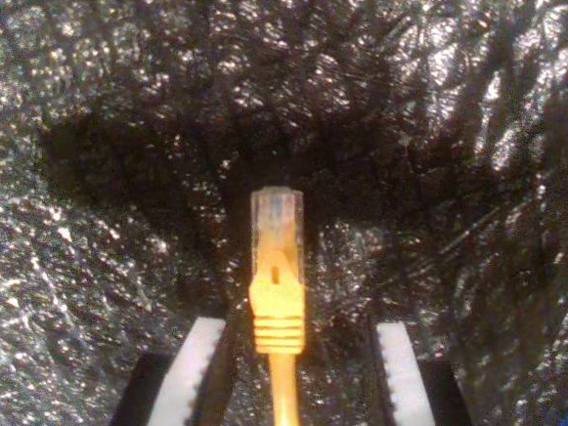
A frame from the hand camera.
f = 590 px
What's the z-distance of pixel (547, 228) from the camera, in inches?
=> Maybe 6.0 inches.
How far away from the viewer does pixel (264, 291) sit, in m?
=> 0.130 metres.
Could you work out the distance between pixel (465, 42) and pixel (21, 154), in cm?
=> I'd say 9.8 centimetres.
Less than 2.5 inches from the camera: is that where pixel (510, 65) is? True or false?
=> False
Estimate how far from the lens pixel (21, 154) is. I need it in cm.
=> About 12.8 centimetres.
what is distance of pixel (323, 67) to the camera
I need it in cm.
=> Depth: 12.8 centimetres.
